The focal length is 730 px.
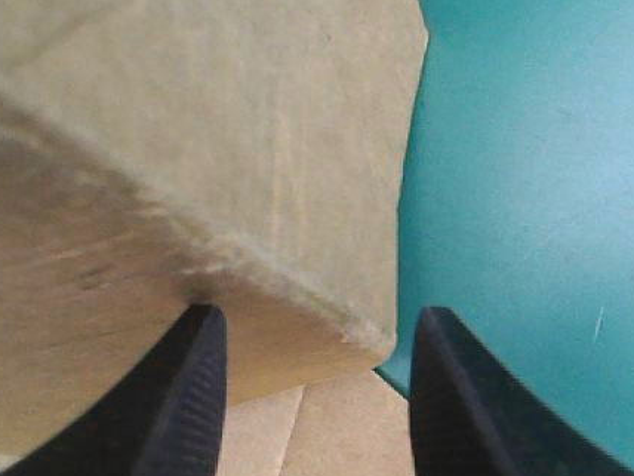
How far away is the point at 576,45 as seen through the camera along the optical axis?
21.3 centimetres

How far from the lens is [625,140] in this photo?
0.681 ft

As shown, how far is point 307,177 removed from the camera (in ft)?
0.44

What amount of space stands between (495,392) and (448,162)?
13.9cm

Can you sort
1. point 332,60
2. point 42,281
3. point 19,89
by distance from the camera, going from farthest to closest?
1. point 332,60
2. point 42,281
3. point 19,89

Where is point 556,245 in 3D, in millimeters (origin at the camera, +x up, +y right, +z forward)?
(-2, 69, 213)

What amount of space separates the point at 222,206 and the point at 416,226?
0.13m

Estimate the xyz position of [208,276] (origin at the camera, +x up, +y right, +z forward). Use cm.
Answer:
(-0.6, -1.7, 11.2)

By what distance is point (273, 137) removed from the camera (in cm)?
12.1

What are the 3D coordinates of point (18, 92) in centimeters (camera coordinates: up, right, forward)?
(1.4, -2.8, 6.9)

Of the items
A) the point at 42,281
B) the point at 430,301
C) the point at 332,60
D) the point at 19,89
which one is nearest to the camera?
the point at 19,89

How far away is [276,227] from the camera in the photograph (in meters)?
0.12

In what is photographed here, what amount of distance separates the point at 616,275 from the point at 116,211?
0.16 m

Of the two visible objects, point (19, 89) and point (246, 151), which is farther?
point (246, 151)

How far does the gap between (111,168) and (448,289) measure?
156 millimetres

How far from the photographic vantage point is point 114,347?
0.458 feet

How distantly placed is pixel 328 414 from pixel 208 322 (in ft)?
0.41

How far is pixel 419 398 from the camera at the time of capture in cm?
11.4

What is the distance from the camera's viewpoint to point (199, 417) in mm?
102

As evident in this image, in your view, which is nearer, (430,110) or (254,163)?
(254,163)

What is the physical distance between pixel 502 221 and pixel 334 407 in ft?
0.25

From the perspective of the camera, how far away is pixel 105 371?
0.15 metres

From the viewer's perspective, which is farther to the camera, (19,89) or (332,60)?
(332,60)
